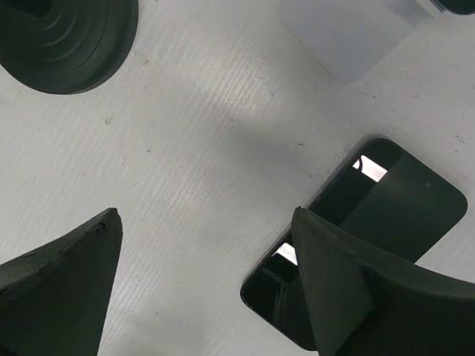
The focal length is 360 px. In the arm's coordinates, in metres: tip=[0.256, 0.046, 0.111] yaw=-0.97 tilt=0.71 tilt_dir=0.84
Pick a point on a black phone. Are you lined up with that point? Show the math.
Black phone: pixel (387, 198)
Spot straight below the gripper: (238, 171)
Error right in the image ~ 0.094 m
Error up in the image ~ -0.012 m
Image right, in the arm's axes = (cos(yaw), sin(yaw)) = (cos(-0.97), sin(-0.97)) = (0.565, -0.825)
Image up, in the arm's axes = (-sin(yaw), cos(yaw)) = (0.825, 0.565)
Move = error right * image right + error up * image up = 0.094 * (0.565, -0.825) + (-0.012) * (0.825, 0.565) = (0.043, -0.084) m
Goal = tip + move = (0.256, 0.046) + (0.043, -0.084) = (0.299, -0.038) m
Distance to move = sqrt(0.043**2 + (-0.084)**2) = 0.094 m
Lined up (within 0.02 m)? 0.094 >= 0.02, so no
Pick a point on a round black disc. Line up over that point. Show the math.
Round black disc: pixel (61, 50)
Spot straight below the gripper: (238, 171)
Error right in the image ~ -0.116 m
Error up in the image ~ 0.080 m
Image right, in the arm's axes = (cos(yaw), sin(yaw)) = (cos(-0.97), sin(-0.97)) = (0.565, -0.825)
Image up, in the arm's axes = (-sin(yaw), cos(yaw)) = (0.825, 0.565)
Move = error right * image right + error up * image up = -0.116 * (0.565, -0.825) + 0.080 * (0.825, 0.565) = (0.000, 0.141) m
Goal = tip + move = (0.256, 0.046) + (0.000, 0.141) = (0.256, 0.187) m
Distance to move = sqrt(0.000**2 + 0.141**2) = 0.141 m
Lined up already (within 0.02 m)? 0.141 >= 0.02, so no
